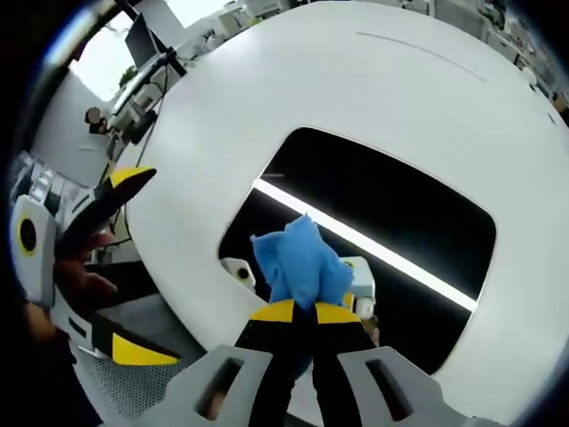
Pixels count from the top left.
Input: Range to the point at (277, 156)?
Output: 17.6 centimetres.
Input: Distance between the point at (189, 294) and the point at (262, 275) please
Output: 9.5 centimetres.
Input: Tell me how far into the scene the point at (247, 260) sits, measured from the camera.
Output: 15.5 centimetres.
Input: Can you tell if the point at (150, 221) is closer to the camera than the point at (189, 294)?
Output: No.
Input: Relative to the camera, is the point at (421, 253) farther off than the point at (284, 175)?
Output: No.
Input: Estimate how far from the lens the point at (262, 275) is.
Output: 14.8 centimetres.
